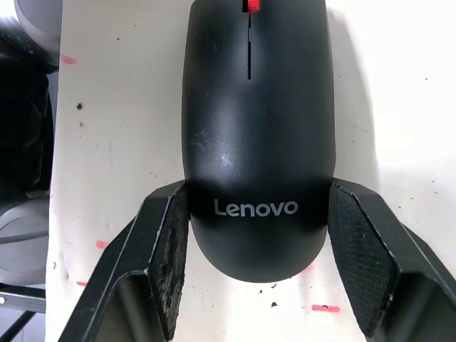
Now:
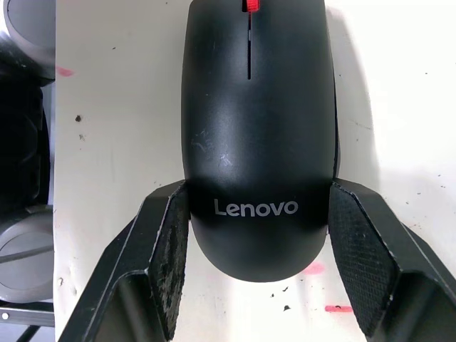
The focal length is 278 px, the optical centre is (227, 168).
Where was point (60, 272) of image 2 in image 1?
[54, 257]
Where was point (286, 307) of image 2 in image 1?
[274, 304]
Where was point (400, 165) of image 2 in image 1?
[395, 170]
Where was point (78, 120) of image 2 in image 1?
[79, 107]
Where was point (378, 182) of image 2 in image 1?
[372, 185]
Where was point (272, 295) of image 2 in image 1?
[260, 291]
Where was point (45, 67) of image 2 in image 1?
[52, 54]
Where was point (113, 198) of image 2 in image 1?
[109, 186]
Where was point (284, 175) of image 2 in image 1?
moved
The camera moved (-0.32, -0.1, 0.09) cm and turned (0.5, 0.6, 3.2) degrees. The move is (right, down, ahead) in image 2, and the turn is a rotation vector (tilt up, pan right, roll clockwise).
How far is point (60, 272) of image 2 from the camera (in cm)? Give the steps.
Match in image 1: (54, 257)
Lens distortion: small
Corrected for the turn = (54, 257) rotated by (-0.5, -0.6, -3.2) degrees = (55, 270)
Parallax in x = 55 - 60 = -5 px, too small to triangulate
Depth by eye ≈ 13.6 cm
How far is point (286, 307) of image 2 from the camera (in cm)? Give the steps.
Match in image 1: (274, 304)
Lens distortion: small
Corrected for the turn = (274, 304) rotated by (-0.5, -0.6, -3.2) degrees = (279, 304)
Parallax in x = 279 - 286 = -7 px, too small to triangulate
Depth by eye ≈ 11.9 cm
